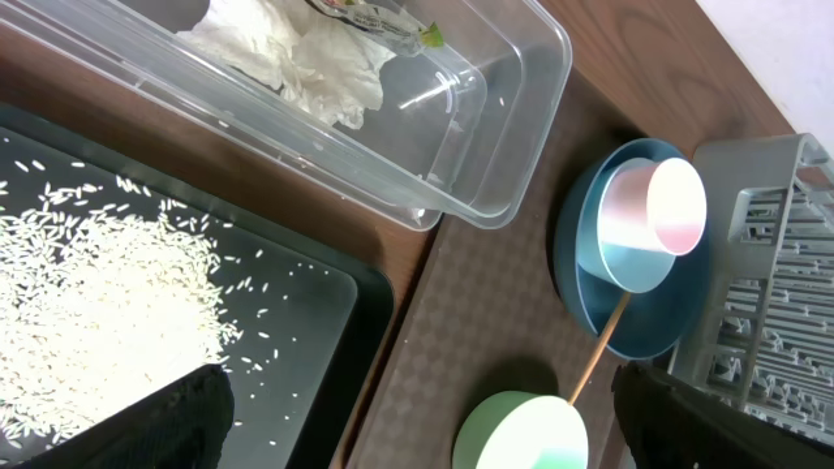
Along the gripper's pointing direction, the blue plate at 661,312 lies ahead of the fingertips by 27.8 centimeters.
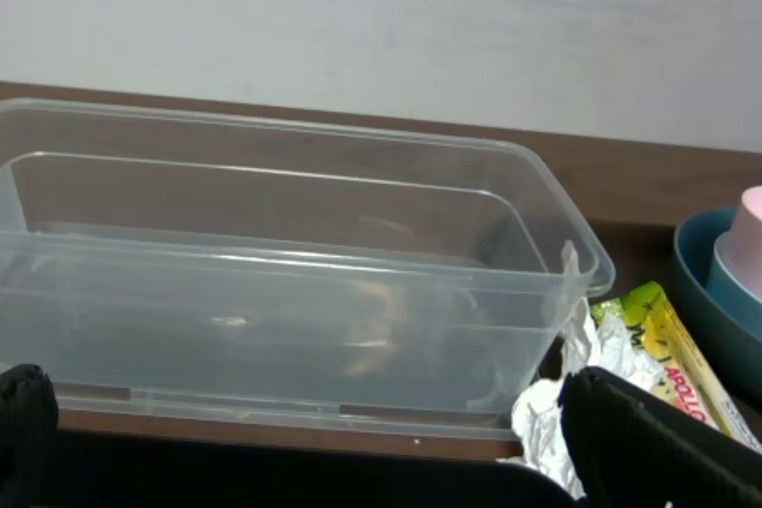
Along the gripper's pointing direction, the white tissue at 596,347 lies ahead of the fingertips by 14.2 centimeters.
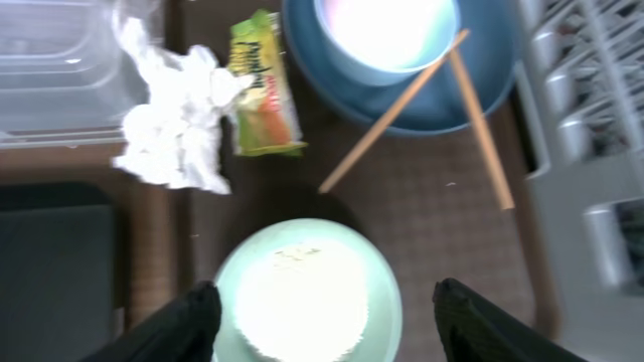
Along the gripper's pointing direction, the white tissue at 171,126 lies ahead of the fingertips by 15.7 centimeters.
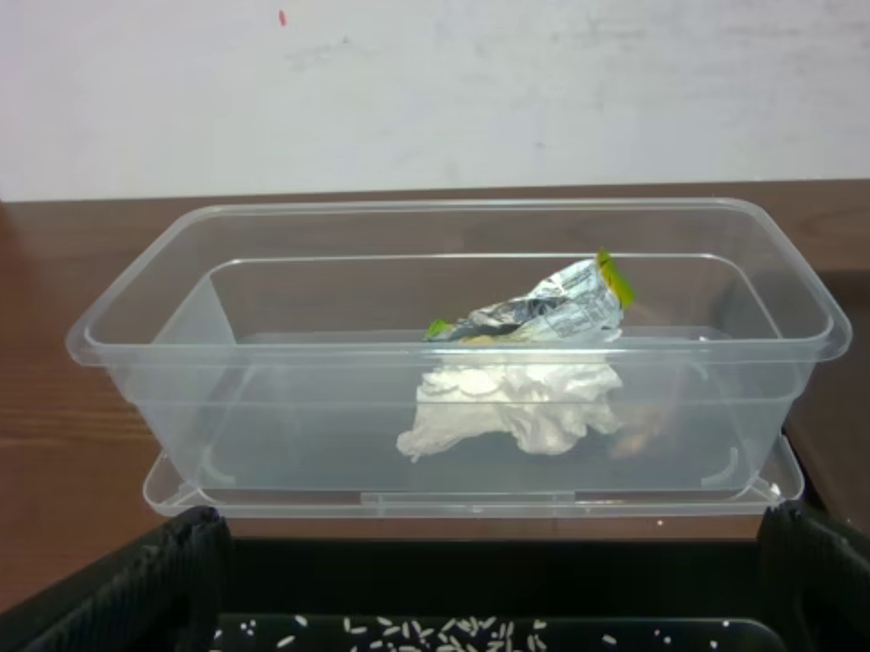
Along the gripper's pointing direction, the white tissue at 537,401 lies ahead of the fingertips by 13.7 centimeters.
